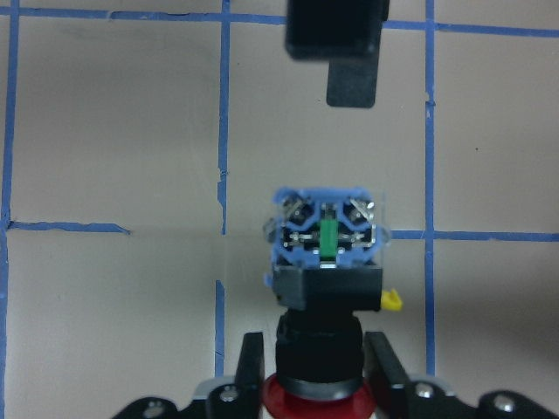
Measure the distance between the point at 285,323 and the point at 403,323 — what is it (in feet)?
1.242

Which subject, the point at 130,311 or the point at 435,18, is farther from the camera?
the point at 435,18

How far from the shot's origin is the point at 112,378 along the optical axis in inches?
17.60

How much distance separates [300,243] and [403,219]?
37.3 cm

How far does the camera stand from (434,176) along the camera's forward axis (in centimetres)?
47.2

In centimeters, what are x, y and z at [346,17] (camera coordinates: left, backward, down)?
(-2.0, -13.1, -6.2)

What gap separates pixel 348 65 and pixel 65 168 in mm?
382

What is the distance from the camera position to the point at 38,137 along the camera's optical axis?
1.489 ft

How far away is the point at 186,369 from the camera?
17.74 inches

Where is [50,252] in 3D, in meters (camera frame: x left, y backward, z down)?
(0.260, -0.449, 0.049)

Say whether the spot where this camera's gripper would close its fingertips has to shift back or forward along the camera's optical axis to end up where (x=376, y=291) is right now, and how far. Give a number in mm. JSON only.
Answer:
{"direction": "back", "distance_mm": 41}

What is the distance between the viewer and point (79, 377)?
1.462ft

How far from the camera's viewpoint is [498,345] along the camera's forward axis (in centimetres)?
46.8

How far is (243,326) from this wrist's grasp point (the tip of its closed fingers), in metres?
0.309

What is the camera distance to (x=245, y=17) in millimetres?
470

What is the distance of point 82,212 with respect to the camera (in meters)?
0.453

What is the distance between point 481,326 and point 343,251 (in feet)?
1.394

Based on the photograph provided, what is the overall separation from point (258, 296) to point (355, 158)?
7.62 inches

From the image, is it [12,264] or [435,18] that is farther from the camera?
[435,18]

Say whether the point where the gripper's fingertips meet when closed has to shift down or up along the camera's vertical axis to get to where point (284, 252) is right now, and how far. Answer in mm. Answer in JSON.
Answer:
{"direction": "up", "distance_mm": 45}

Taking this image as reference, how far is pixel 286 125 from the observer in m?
0.467

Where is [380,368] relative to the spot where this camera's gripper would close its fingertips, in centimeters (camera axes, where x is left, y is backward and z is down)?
(-1.9, 3.0, -0.7)

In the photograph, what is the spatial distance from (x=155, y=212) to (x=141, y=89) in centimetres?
14.2

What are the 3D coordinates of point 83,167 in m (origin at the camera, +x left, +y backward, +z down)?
(0.225, -0.455, -0.047)
